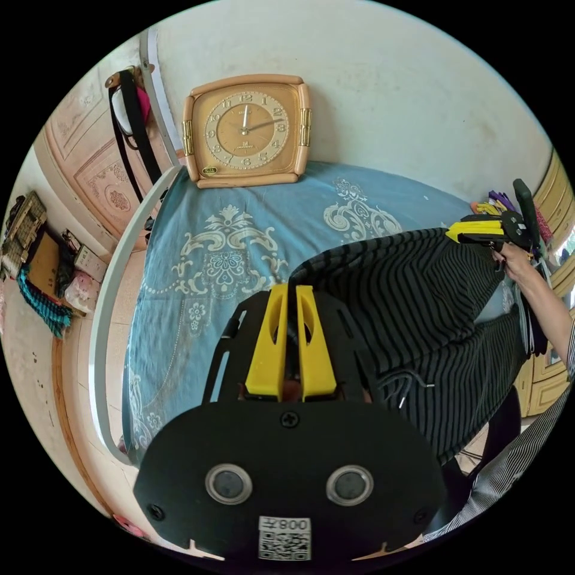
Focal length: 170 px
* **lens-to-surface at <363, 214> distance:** 0.424 m
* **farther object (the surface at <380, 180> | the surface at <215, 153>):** the surface at <380, 180>
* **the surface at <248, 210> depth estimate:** 0.411 m
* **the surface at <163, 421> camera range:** 0.209 m
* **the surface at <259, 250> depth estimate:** 0.363 m
